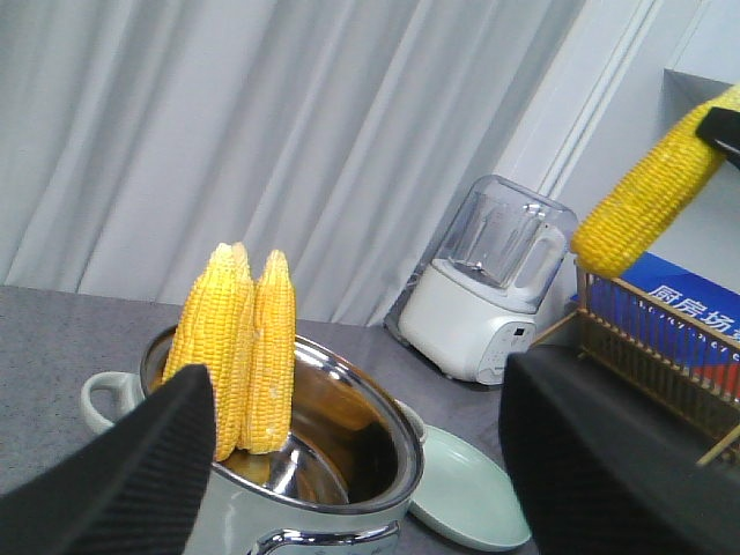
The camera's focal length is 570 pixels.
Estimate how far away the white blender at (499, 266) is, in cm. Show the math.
Actual span ~ 36.2 cm
Opposite edges: (441, 370), (539, 196)
Span in pixels = sqrt((539 - 441)**2 + (370 - 196)**2) = 200 px
Distance from the camera = focal length * actual span / span in pixels = 570 * 36.2 / 200 = 103.2 cm
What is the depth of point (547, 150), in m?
1.168
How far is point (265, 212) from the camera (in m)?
0.843
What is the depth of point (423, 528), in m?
0.606
